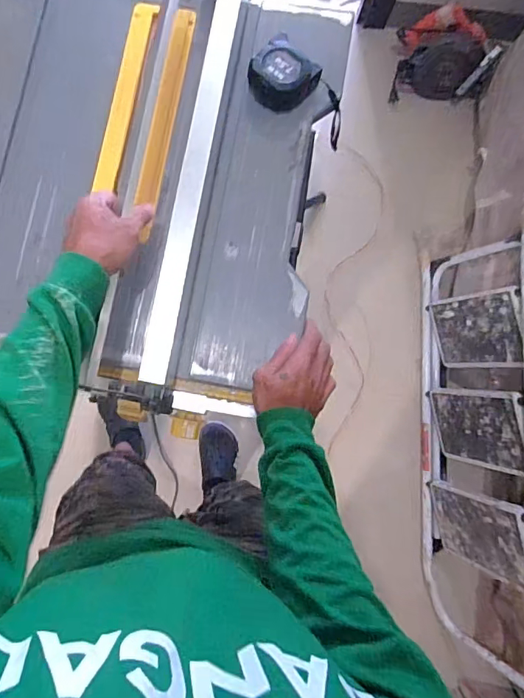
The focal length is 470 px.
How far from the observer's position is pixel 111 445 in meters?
1.383

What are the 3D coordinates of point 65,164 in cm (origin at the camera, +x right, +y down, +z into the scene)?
(-27.6, -25.9, 61.3)

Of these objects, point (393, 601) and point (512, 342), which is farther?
point (393, 601)

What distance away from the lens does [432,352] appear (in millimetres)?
1497

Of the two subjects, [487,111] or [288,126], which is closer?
[288,126]

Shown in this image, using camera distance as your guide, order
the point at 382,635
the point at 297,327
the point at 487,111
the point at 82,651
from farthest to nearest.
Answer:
1. the point at 487,111
2. the point at 297,327
3. the point at 382,635
4. the point at 82,651

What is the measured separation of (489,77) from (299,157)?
1.109m

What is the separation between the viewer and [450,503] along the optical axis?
1390 millimetres

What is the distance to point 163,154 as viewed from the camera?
62.6 cm

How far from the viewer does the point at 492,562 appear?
4.211ft

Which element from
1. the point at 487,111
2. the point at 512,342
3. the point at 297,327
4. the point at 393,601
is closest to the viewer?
the point at 297,327

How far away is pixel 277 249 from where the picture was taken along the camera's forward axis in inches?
24.38

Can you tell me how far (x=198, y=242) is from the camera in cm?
62.8

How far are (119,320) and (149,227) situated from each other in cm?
13.4

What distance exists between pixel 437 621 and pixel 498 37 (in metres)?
1.673

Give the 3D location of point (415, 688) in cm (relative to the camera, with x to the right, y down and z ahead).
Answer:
(11.5, 25.8, 39.2)

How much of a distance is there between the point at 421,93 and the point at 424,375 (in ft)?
2.980

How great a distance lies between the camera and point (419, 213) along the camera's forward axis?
5.203 feet

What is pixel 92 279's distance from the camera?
44.9cm

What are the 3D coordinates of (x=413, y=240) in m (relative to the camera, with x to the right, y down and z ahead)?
(0.491, -0.361, 1.559)

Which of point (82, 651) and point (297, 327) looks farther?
point (297, 327)

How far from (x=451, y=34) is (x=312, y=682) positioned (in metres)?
1.649

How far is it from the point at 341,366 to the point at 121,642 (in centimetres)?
125.9
